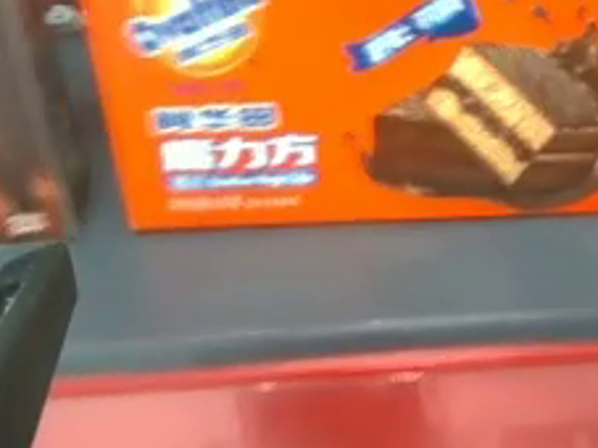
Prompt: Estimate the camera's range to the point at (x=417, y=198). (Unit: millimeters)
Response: about 288 mm

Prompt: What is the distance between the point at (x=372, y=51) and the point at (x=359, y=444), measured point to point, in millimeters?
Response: about 115 mm

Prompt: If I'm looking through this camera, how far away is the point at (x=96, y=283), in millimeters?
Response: about 277 mm

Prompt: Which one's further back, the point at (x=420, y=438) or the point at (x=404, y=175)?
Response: the point at (x=404, y=175)

